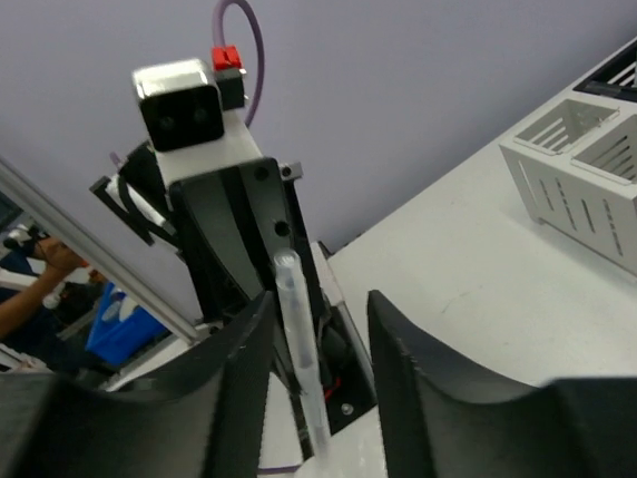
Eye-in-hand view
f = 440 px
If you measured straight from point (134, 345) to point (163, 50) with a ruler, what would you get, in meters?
0.714 meters

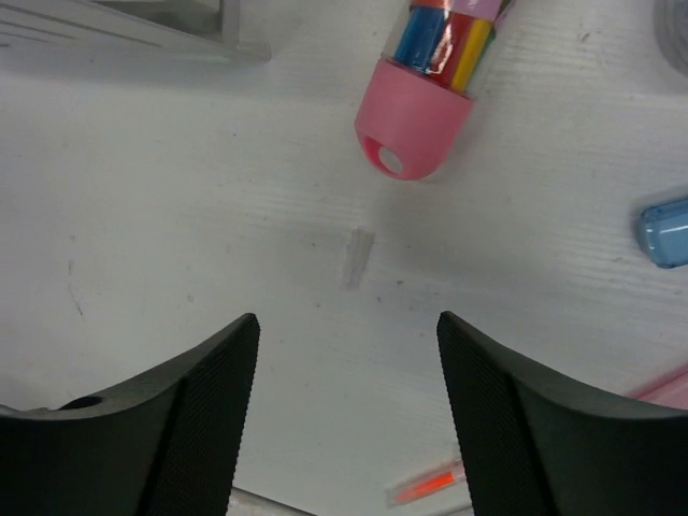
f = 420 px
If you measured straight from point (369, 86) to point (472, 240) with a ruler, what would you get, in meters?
0.087 meters

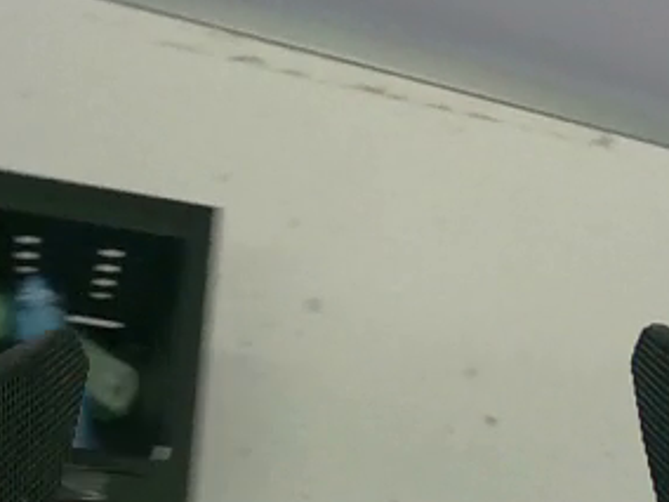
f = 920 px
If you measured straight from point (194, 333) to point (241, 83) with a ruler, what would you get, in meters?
0.247 meters

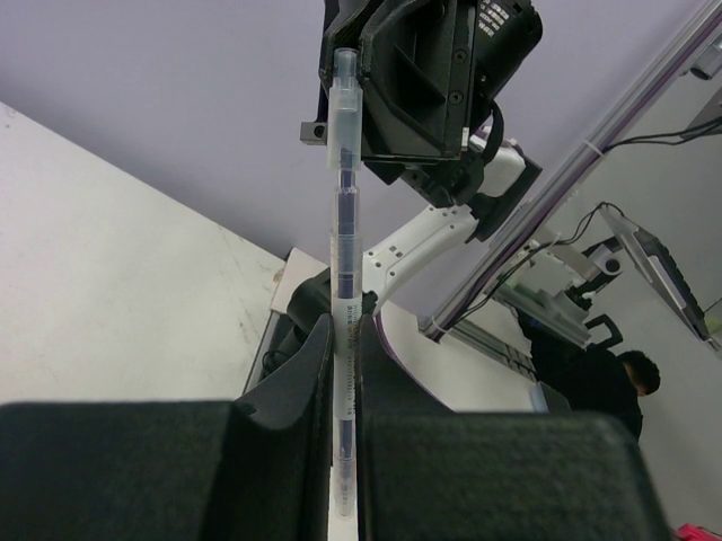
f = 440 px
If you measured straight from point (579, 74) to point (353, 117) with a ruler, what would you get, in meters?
0.646 meters

